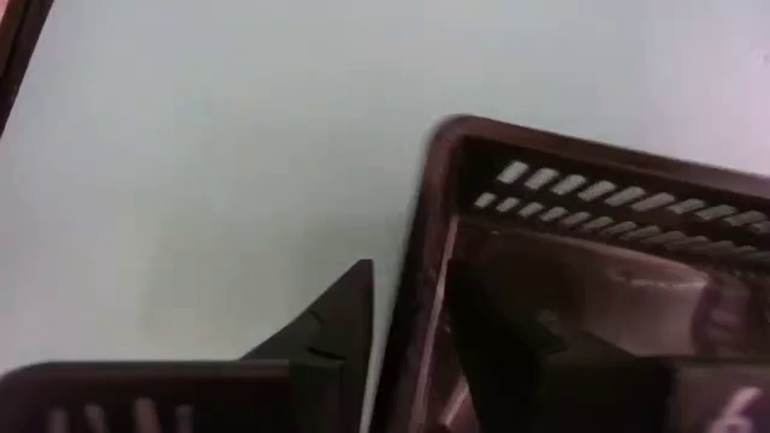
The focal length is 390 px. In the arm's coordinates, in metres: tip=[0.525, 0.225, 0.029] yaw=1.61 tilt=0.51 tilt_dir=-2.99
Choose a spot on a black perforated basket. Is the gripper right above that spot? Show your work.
Black perforated basket: at (576, 217)
Where the gripper would land: (419, 284)
Gap right in the image: about 0.042 m
Gap up in the image: about 0.017 m
Image right, in the arm's axes = (cos(yaw), sin(yaw)) = (cos(1.61), sin(1.61)) = (-0.039, 0.999)
Image up, in the arm's axes = (-sin(yaw), cos(yaw)) = (-0.999, -0.039)
Move = gap right * image right + gap up * image up = 0.042 * (-0.039, 0.999) + 0.017 * (-0.999, -0.039) = (-0.019, 0.041) m
Target = tip + move = (0.525, 0.225) + (-0.019, 0.041) = (0.506, 0.266) m
Length of the move = sqrt((-0.019)^2 + 0.041^2) = 0.045 m
Lined up (within 0.02 m)? 0.045 >= 0.02, so no
